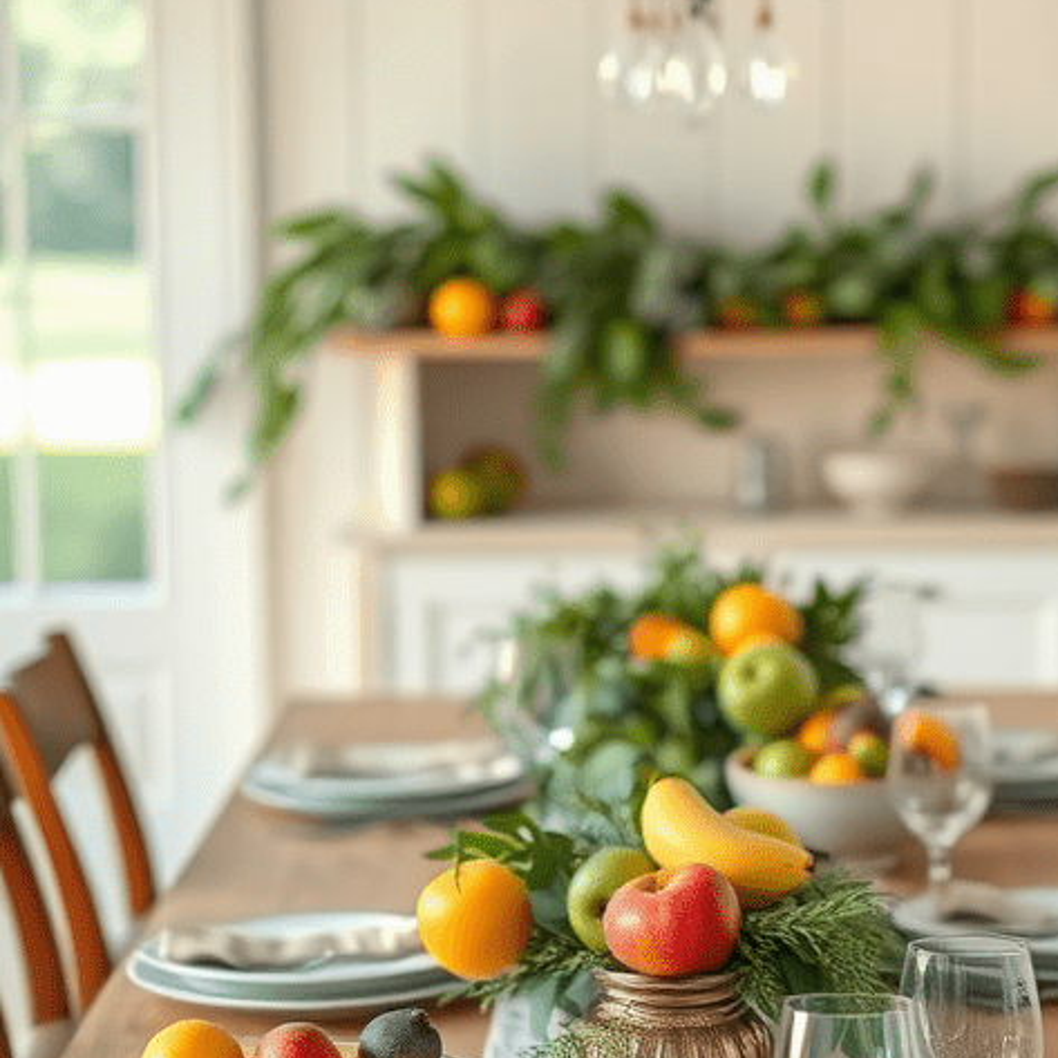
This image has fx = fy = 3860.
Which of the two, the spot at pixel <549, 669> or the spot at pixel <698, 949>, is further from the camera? The spot at pixel <549, 669>.
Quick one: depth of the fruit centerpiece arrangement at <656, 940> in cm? 263 cm.
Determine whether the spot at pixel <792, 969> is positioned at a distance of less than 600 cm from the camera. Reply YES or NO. YES.
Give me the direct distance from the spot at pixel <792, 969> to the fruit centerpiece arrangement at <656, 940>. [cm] 12 cm.
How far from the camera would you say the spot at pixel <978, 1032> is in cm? 247 cm.
